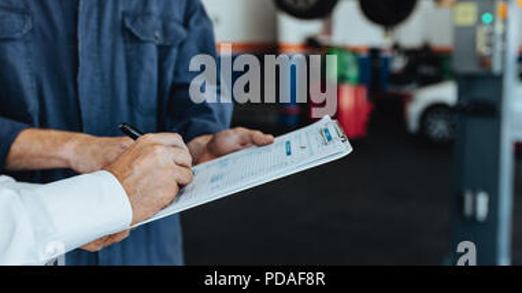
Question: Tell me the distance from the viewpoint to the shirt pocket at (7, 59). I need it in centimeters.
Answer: 120.7 centimeters

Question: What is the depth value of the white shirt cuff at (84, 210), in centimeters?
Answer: 96.9 centimeters

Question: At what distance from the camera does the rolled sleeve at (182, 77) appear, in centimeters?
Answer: 134.3 centimeters

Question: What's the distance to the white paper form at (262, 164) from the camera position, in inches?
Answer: 41.0 inches

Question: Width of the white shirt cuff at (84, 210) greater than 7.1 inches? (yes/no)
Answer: No

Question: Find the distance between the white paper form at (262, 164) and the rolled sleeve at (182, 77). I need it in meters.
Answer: 0.347 meters

